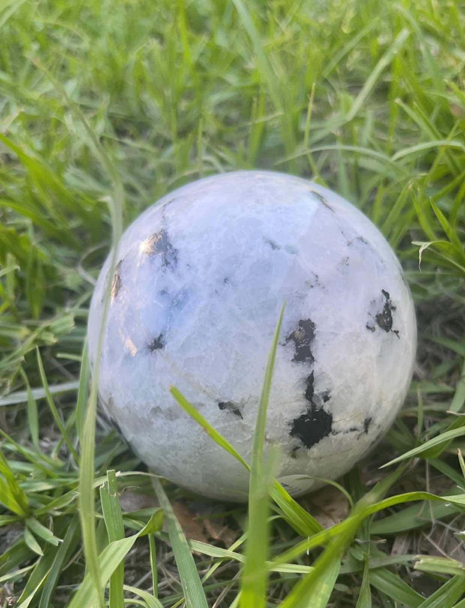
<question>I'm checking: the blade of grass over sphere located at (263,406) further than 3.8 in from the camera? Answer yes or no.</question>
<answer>Yes.</answer>
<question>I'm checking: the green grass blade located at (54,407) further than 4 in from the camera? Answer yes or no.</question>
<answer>Yes.</answer>
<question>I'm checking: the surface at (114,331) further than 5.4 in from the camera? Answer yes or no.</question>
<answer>Yes.</answer>
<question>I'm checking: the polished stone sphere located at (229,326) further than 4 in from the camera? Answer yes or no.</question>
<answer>Yes.</answer>
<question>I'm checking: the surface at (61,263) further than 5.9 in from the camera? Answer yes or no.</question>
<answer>Yes.</answer>
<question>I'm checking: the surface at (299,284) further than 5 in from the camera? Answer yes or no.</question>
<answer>Yes.</answer>
